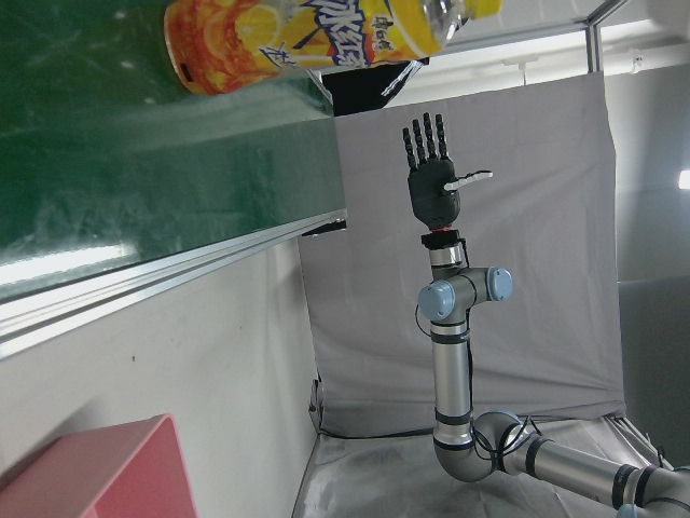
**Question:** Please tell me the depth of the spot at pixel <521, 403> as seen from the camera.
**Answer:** Roughly 152.1cm.

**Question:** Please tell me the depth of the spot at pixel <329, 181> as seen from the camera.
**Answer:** Roughly 100.5cm.

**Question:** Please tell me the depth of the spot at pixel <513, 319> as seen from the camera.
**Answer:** Roughly 148.9cm.

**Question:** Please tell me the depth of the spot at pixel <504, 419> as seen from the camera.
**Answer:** Roughly 118.1cm.

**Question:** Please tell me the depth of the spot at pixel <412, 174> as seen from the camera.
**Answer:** Roughly 116.6cm.

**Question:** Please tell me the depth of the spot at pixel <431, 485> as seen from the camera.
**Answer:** Roughly 126.5cm.

